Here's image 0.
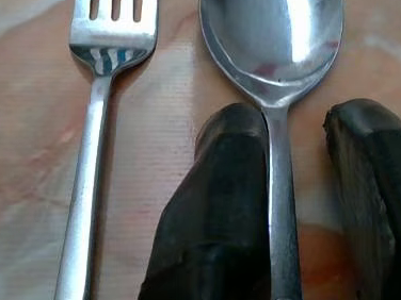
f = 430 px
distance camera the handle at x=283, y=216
9.8 cm
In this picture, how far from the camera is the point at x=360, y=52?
12.0 cm
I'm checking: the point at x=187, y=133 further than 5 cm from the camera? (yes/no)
yes
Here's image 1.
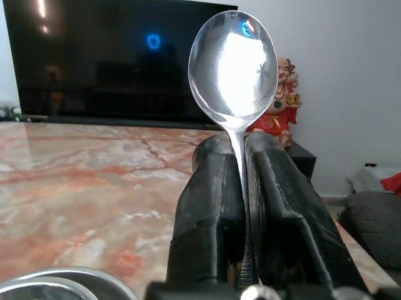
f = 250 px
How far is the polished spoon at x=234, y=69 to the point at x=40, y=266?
32.6 cm
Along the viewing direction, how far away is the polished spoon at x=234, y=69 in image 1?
11.2 cm
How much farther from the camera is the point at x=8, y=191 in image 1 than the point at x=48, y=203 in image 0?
34.4 cm
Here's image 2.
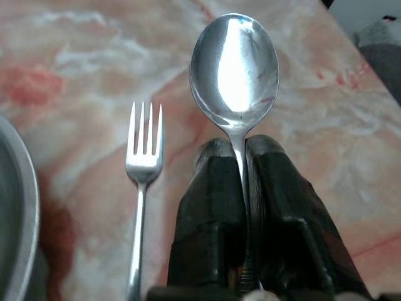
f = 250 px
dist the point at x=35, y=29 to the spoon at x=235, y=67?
20.3 cm
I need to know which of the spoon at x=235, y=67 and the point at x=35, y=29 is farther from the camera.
the point at x=35, y=29
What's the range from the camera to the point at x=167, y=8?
28.0 cm
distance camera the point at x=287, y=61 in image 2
26.5 cm
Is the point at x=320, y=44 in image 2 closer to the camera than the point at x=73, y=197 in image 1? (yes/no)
yes
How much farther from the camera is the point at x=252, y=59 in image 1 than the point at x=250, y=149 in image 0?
2.6 cm
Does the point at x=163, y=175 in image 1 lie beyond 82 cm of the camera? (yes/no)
no
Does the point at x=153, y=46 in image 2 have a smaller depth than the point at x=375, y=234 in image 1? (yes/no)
yes
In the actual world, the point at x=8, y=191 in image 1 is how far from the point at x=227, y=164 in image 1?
51.0 cm
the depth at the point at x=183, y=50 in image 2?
24.0 cm
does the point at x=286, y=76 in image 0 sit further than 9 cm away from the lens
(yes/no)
yes
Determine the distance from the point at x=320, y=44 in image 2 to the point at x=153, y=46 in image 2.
20.4 cm
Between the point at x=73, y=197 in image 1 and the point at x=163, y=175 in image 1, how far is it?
18.0 cm
